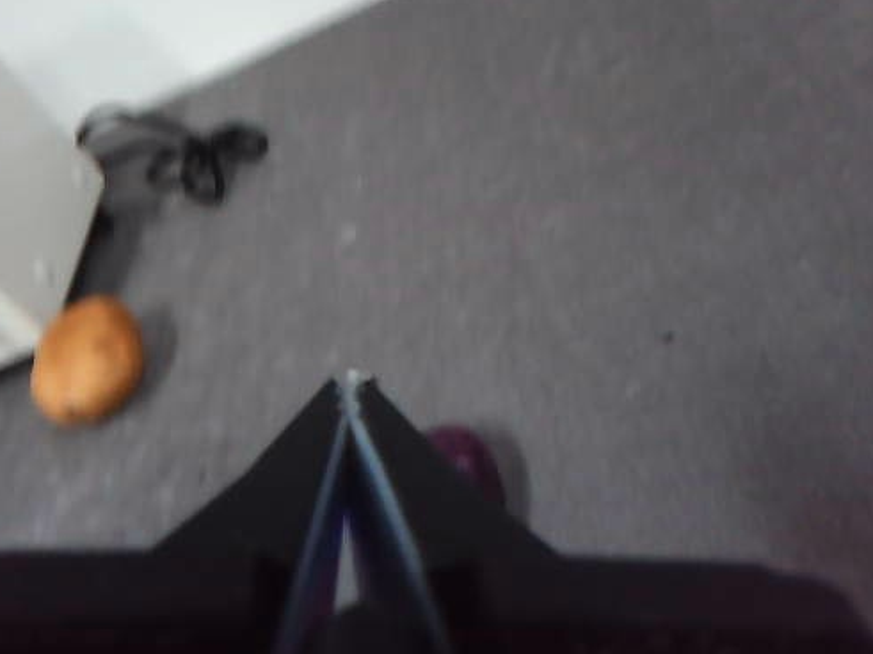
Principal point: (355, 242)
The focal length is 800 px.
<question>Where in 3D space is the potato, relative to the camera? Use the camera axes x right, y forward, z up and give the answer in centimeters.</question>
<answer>[-15.6, 47.1, -7.0]</answer>
